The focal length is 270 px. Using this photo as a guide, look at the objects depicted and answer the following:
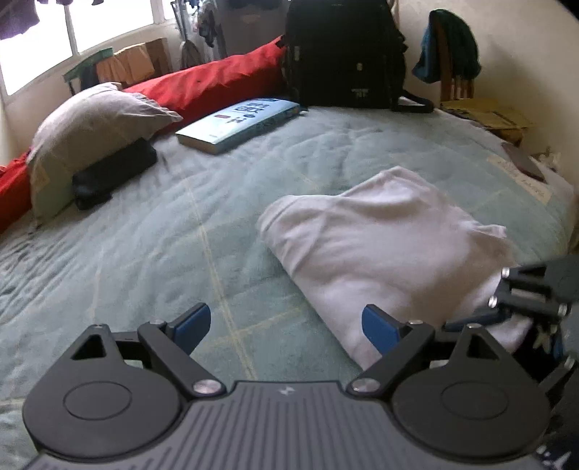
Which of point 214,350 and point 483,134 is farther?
point 483,134

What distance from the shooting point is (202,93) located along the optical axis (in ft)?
2.236

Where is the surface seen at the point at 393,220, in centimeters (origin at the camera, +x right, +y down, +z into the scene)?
(11.0, -2.4, 26.4)

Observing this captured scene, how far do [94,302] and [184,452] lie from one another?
30.9cm

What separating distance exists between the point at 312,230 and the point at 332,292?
70 mm

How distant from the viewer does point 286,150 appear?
466mm

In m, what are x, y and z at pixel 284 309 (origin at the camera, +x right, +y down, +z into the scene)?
(-0.002, 0.058, 0.238)

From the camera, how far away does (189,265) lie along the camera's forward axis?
0.290 m

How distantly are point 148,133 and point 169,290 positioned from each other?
47.3cm

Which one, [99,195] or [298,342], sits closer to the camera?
[298,342]

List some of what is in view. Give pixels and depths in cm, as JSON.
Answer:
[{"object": "pale green quilted bedspread", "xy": [144, 253], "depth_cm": 31.5}, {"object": "grey pillow", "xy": [90, 126], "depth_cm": 48.5}, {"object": "light blue paperback book", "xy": [240, 124], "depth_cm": 55.2}, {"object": "white cotton garment", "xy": [380, 245], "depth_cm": 24.4}, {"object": "flat black case", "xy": [114, 173], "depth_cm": 47.5}, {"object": "black backpack", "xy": [343, 54], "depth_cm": 57.6}]

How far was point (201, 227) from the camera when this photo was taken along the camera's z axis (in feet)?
1.101

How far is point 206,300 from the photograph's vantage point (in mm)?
253

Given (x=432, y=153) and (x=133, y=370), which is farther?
(x=432, y=153)

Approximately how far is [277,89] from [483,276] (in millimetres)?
783

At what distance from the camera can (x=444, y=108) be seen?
98.8cm

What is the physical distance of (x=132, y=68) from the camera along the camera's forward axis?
1232 millimetres

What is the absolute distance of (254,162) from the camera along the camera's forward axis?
0.450m
